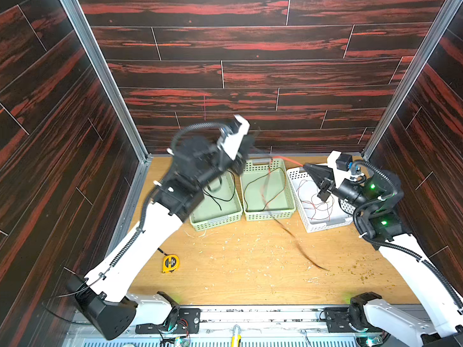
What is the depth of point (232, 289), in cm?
82.0
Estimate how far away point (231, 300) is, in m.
0.802
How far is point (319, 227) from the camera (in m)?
0.923
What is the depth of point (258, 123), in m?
1.091
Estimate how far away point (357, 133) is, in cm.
116.0
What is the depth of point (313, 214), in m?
0.996
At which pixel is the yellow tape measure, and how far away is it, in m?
(170, 262), 0.859 m
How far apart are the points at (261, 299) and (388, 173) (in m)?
0.576
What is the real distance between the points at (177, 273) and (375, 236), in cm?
67.0
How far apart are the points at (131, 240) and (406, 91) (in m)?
1.115
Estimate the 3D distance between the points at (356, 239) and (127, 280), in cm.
83.5
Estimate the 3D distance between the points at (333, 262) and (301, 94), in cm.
67.9
